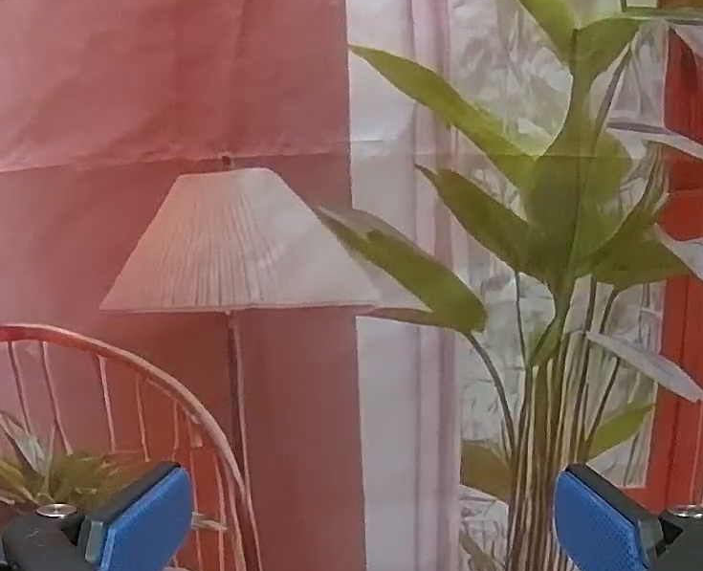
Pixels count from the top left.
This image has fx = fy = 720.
<question>what is distance of the point at (693, 229) to the camera
(A) 0.299 m
(B) 0.594 m</question>
<answer>B</answer>
<question>In this photo, does the printed fabric backdrop located at (77, 61) lie less than 1 m from the point the shot was taken from?
(A) Yes
(B) No</question>
<answer>A</answer>
<question>Say the depth of the point at (616, 432).
(A) 0.318 m
(B) 1.269 m
(C) 0.636 m</question>
<answer>C</answer>
<question>Quick check: how far is the printed fabric backdrop located at (77, 61) from the point at (106, 318)?
(A) 0.228 m
(B) 0.443 m</question>
<answer>A</answer>
<question>Has the point at (686, 55) got more than 1 m of space between it and the camera?
(A) No
(B) Yes</question>
<answer>A</answer>
<question>What depth does the camera see the point at (253, 207) at?
(A) 1.014 m
(B) 0.202 m
(C) 0.345 m
(D) 0.592 m</question>
<answer>D</answer>
<question>Depth of the point at (450, 280) from the viewer?
(A) 1.281 m
(B) 0.610 m</question>
<answer>B</answer>
